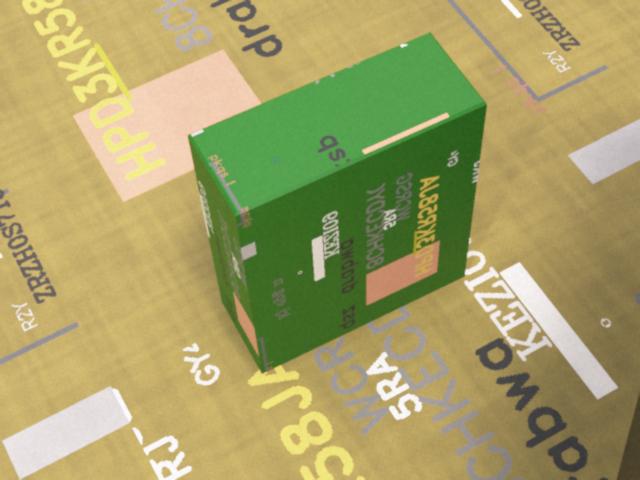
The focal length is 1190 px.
Tell me how far into the scene point (506, 367) sits, measured from the camera. I need it in metres. Format: JSON
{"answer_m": 0.373}
For this image, determine the depth of the box at (341, 198). I need it in metres. Format: JSON
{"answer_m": 0.317}
Give me the direct distance from point (209, 257) to the box at (341, 198). I need it in metres. Format: JSON
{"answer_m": 0.094}
